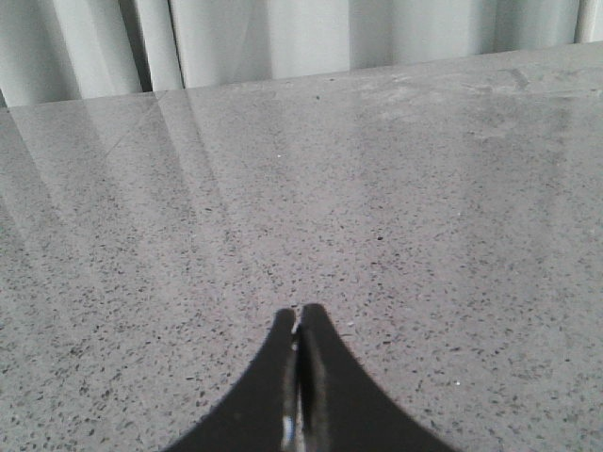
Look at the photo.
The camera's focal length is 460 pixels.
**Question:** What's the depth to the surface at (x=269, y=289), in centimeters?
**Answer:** 25.2 centimeters

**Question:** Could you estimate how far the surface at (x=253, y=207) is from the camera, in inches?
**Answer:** 13.1 inches

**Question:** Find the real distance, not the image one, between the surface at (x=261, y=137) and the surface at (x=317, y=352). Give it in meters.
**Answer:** 0.384 meters

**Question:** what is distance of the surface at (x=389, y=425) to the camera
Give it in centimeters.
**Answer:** 6.6 centimeters

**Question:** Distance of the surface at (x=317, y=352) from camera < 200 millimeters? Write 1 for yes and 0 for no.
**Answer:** 1

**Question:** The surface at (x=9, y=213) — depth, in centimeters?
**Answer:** 37.8 centimeters

